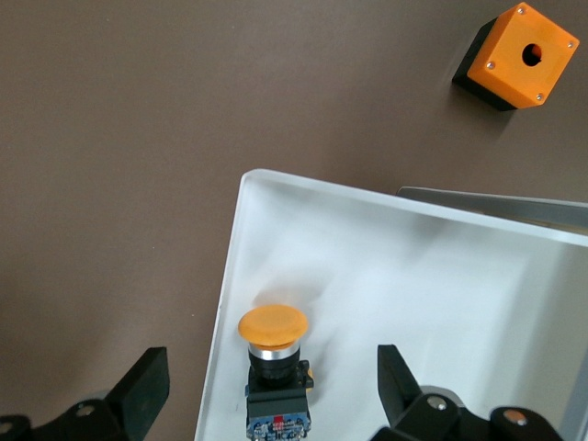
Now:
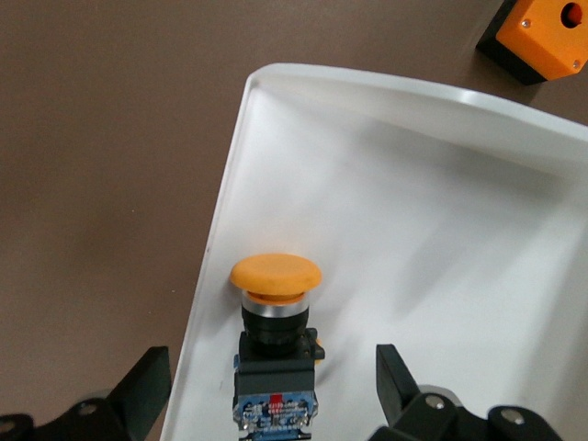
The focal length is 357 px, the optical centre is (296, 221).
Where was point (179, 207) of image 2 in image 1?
[193, 241]
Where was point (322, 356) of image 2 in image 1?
[312, 385]
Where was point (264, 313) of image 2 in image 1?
[264, 357]
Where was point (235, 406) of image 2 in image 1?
[248, 426]
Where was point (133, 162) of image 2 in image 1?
[150, 204]
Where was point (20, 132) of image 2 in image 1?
[53, 186]
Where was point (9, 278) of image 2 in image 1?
[50, 311]
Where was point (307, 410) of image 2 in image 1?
[303, 426]
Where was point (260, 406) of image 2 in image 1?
[266, 425]
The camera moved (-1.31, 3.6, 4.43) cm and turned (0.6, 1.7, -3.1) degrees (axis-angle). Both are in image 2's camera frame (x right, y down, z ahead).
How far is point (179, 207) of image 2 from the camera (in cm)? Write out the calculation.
Match in image 1: (193, 241)
Lens distortion: small
Without the rotation = (193, 241) rotated by (-0.6, -1.7, 3.1) degrees = (180, 239)
Disparity in y = 239 − 207 = 32 px
Pixels from centre = 239 − 221 = 18 px
Depth = (focal length × move down − pixels from centre × move ahead) / disparity = (357 × 3.6 − 18 × 4.43) / 32 = (1285.2 − 79.74) / 32 = 1205.46 / 32 = 37.7 cm
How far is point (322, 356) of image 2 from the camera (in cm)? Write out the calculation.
Match in image 1: (312, 385)
Lens distortion: small
Without the rotation = (312, 385) rotated by (-0.6, -1.7, 3.1) degrees = (292, 390)
Disparity in y = 390 − 356 = 34 px
Pixels from centre = 390 − 221 = 169 px
Depth = (focal length × move down − pixels from centre × move ahead) / disparity = (357 × 3.6 − 169 × 4.43) / 34 = (1285.2 − 748.67) / 34 = 536.53 / 34 = 15.8 cm
